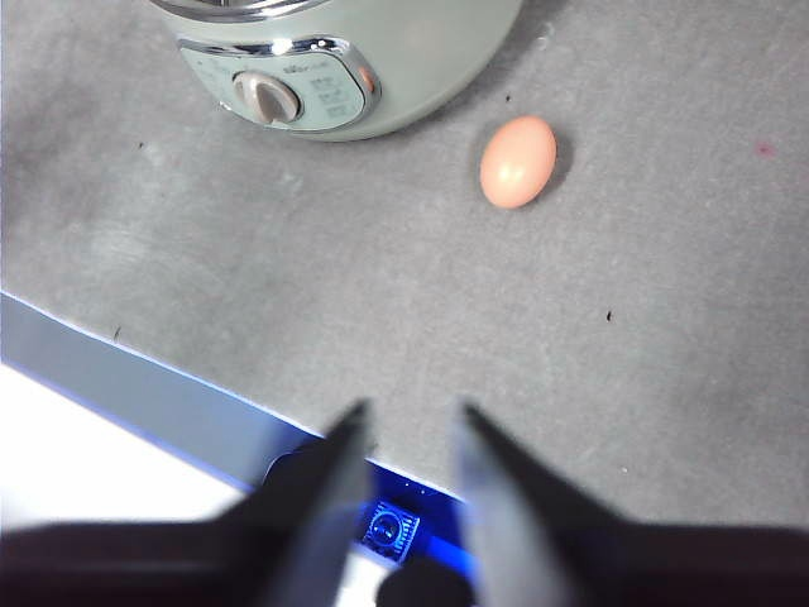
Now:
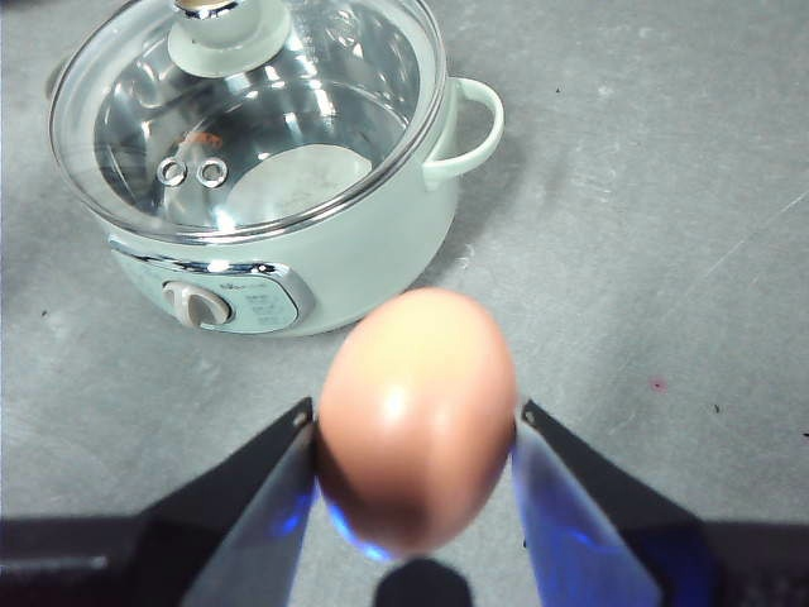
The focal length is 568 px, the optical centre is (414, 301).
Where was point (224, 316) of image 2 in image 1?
[293, 110]
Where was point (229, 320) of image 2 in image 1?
[299, 115]
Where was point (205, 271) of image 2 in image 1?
[268, 53]
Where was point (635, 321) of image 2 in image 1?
[740, 83]
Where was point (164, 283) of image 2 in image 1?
[233, 77]
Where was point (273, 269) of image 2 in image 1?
[334, 45]
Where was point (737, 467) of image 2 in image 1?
out of view
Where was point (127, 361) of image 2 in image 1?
[218, 180]
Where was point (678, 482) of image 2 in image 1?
[781, 247]
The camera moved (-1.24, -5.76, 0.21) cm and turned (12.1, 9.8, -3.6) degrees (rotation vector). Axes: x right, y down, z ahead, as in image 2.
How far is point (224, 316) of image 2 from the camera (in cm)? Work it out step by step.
In image 1: (293, 110)
Lens distortion: small
Corrected for the turn = (293, 110) rotated by (-12.1, -9.8, 3.6) degrees = (204, 220)
Disparity in y = 220 - 316 = -96 px
Pixels from centre = 220 - 301 = -81 px
Depth = (focal length * move down - pixels from centre * move ahead) / disparity = (568 * (-5.76) - (-81) * 0.21) / (-96) = (-3271.68 - (-17.01)) / (-96) = -3254.67 / (-96) = 33.9 cm
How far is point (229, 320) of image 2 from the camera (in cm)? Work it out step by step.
In image 1: (299, 115)
Lens distortion: small
Corrected for the turn = (299, 115) rotated by (-12.1, -9.8, 3.6) degrees = (210, 226)
Disparity in y = 226 - 320 = -94 px
Pixels from centre = 226 - 301 = -75 px
Depth = (focal length * move down - pixels from centre * move ahead) / disparity = (568 * (-5.76) - (-75) * 0.21) / (-94) = (-3271.68 - (-15.75)) / (-94) = -3255.93 / (-94) = 34.6 cm
